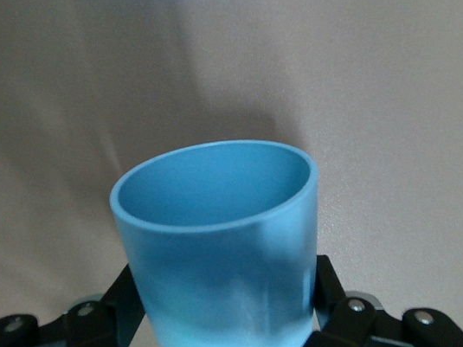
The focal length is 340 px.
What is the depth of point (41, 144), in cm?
16.3
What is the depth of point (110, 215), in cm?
17.2
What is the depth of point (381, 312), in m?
0.11
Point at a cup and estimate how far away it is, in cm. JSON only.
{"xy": [215, 260], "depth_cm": 9.5}
